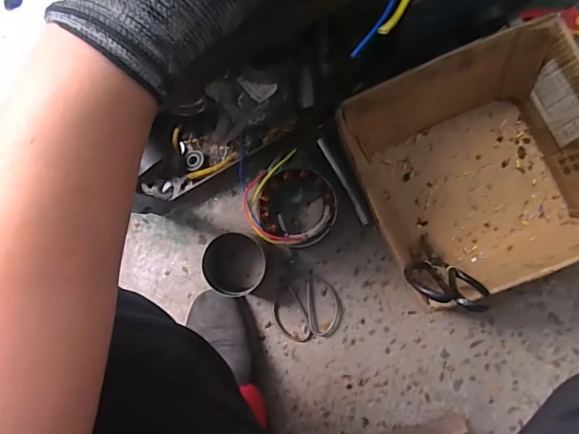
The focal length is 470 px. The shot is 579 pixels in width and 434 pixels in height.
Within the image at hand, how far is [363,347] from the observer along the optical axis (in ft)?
2.342

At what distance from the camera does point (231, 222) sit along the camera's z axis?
2.446 ft

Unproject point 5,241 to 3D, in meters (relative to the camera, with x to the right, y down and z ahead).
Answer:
(-0.113, 0.010, 0.188)

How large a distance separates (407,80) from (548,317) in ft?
1.363

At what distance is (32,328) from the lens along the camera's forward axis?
0.643 ft

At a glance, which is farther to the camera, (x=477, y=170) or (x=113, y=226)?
(x=477, y=170)

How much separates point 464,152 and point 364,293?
262 millimetres

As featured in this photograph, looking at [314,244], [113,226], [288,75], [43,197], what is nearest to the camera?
[43,197]

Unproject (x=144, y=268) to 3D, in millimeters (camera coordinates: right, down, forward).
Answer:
(-234, 83, 762)

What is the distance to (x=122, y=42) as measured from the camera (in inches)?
7.52

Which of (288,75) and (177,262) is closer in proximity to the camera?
(288,75)

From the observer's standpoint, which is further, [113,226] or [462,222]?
[462,222]

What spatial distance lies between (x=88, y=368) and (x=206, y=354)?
154 mm

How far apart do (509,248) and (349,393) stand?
0.322 metres

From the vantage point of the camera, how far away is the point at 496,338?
70.3 cm

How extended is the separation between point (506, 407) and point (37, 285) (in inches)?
27.57

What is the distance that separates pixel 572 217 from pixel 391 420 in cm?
40.0

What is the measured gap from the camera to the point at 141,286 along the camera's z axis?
76.0 cm

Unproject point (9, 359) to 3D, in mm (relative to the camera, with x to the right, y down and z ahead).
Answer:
(-112, 57, 190)

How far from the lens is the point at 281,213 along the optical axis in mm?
735

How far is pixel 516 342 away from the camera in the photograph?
0.701 metres

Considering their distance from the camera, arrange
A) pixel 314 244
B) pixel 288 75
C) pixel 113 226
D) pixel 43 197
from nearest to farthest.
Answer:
pixel 43 197, pixel 113 226, pixel 288 75, pixel 314 244

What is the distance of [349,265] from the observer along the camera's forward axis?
72.7 centimetres
